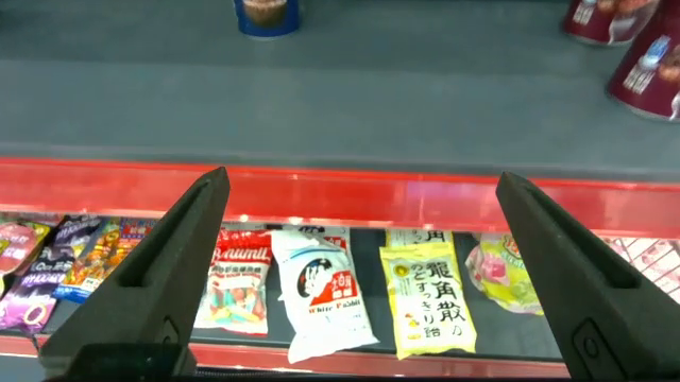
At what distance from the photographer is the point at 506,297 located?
0.534 m

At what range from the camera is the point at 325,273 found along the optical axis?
519mm

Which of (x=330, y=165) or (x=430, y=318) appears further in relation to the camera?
(x=430, y=318)

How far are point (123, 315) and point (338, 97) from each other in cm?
22.9

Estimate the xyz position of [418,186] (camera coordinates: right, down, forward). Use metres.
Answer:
(0.051, -0.008, 0.224)

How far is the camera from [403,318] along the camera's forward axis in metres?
0.516

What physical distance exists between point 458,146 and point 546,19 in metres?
0.258

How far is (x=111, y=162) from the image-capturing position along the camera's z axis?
23.3cm

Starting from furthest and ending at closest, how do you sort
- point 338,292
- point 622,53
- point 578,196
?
point 338,292 → point 622,53 → point 578,196

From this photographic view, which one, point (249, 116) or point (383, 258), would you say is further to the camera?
point (383, 258)

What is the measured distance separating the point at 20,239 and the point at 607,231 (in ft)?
2.731

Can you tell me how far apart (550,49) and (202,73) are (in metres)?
0.325

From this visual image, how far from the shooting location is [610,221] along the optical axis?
229mm

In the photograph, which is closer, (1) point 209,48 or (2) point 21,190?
(2) point 21,190

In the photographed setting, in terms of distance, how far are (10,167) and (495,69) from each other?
383mm

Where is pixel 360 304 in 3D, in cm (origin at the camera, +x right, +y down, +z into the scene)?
(3.2, 15.8, 51.7)

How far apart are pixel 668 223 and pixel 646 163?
0.144 feet

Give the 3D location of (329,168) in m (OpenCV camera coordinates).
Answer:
(-0.006, -0.020, 0.228)

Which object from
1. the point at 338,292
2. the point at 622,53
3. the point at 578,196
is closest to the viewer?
the point at 578,196

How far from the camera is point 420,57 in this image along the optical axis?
315mm

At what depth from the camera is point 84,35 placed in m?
0.347

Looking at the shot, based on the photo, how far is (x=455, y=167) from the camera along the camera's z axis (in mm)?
220

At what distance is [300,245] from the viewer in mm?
536
